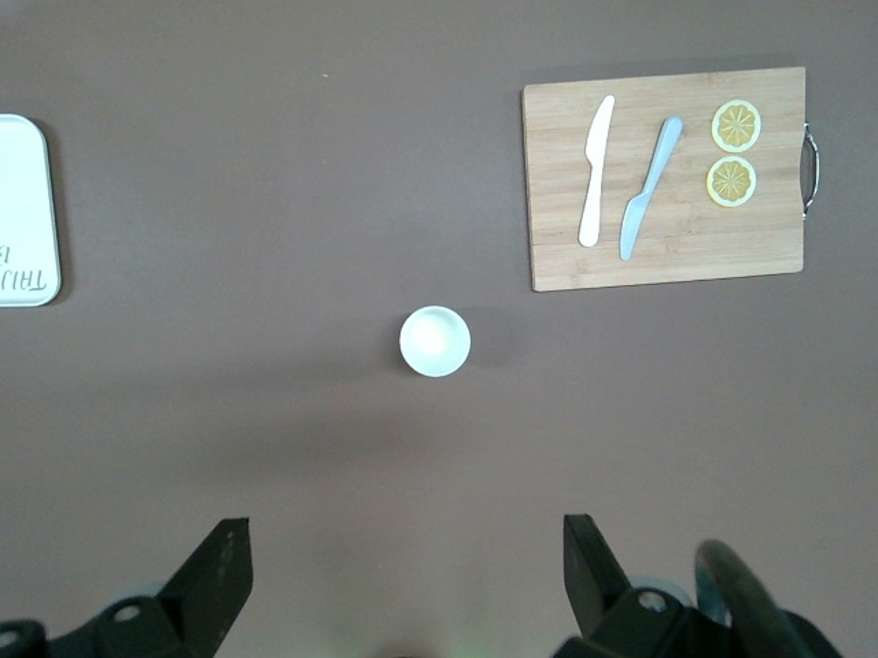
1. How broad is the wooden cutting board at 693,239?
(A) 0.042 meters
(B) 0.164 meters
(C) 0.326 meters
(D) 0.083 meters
C
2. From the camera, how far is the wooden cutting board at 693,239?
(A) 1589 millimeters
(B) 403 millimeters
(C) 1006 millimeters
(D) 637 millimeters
D
